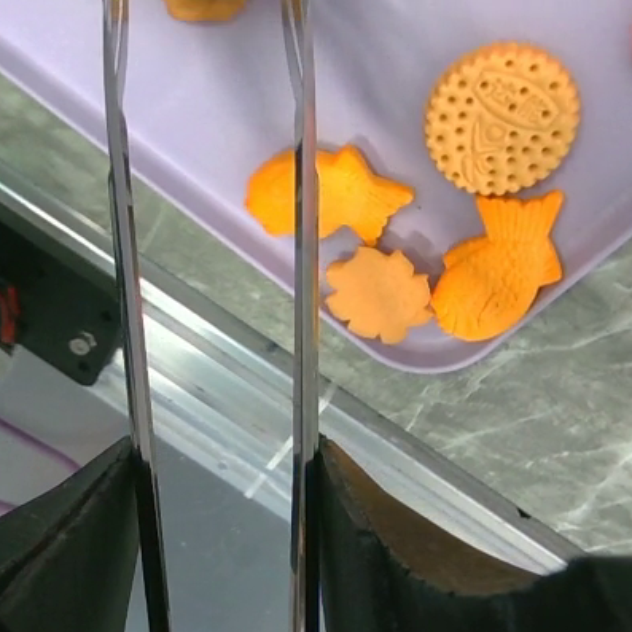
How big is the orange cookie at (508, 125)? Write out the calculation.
Physical size ≈ 4.8 cm
Endpoints: (451, 67), (553, 170)
Size in the image = sqrt((553 - 451)^2 + (170 - 67)^2) = 145 px
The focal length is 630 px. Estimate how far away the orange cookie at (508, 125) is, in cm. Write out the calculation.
Depth = focal length * physical size / size in the image = 630 * 4.8 / 145 = 20.9 cm
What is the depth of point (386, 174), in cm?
23.5
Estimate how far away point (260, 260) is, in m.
0.265
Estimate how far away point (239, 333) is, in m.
0.307
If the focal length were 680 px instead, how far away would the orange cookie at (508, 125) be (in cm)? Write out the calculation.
Depth = focal length * physical size / size in the image = 680 * 4.8 / 145 = 22.5 cm
